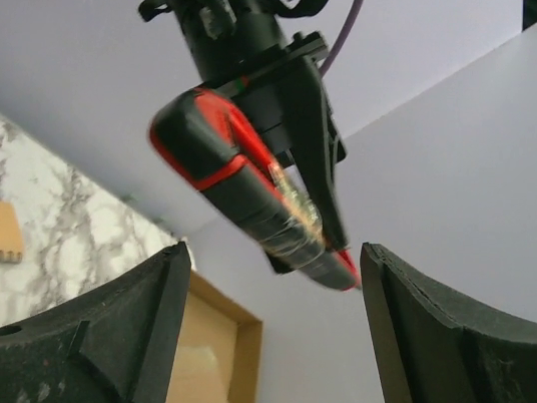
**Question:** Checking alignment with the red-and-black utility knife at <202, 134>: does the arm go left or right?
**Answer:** left

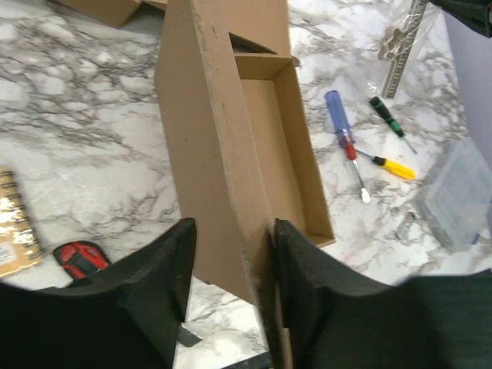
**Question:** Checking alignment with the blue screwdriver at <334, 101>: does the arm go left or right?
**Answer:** right

